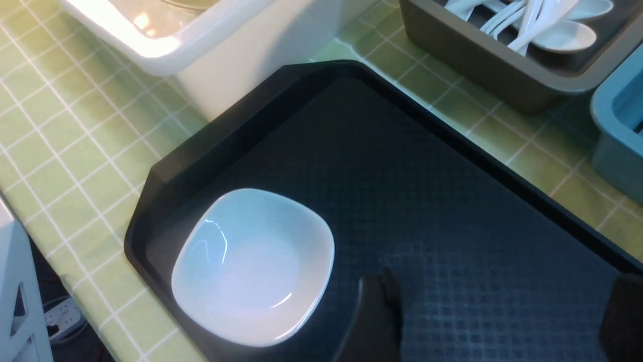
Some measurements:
Input: Give the depth of point 510,325 relative to the camera.
Output: 365 mm
Input: Determine whether point 197,322 or point 240,186 is closer to the camera.
Output: point 197,322
Input: distance from camera to point 237,340?
Output: 363 mm
Input: camera to point 616,267 distance pls
Output: 375 mm
